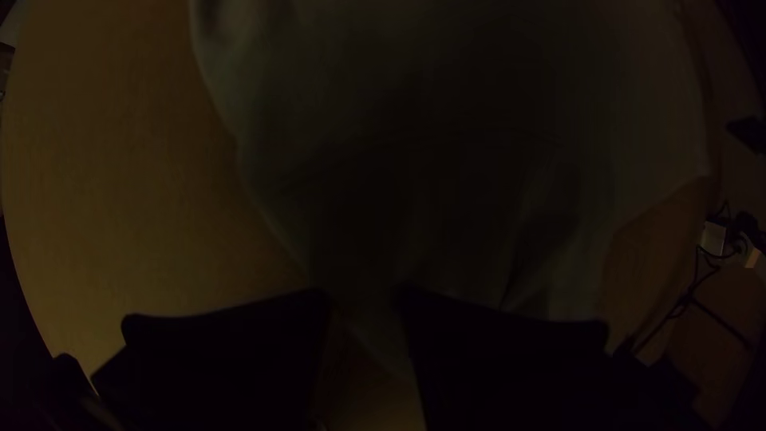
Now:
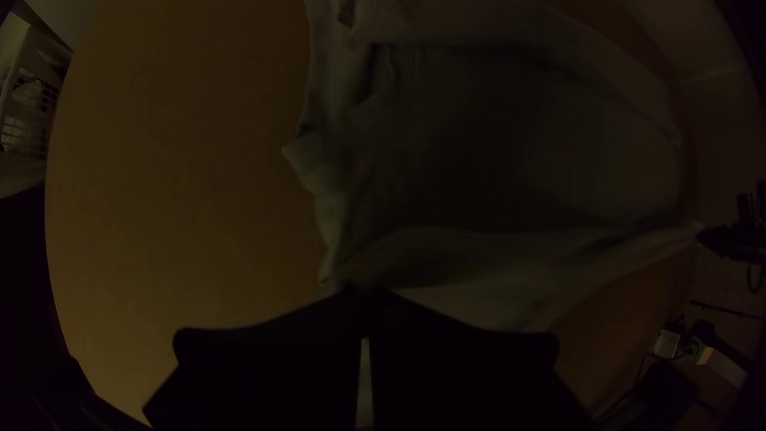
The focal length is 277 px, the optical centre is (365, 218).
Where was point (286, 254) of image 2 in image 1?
[159, 72]
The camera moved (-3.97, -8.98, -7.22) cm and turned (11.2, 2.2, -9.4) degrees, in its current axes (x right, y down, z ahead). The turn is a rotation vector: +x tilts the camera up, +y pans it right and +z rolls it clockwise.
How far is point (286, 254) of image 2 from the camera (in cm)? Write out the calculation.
In image 1: (159, 72)
Lens distortion: too large to triangulate
Depth by eye ≈ 17.1 cm
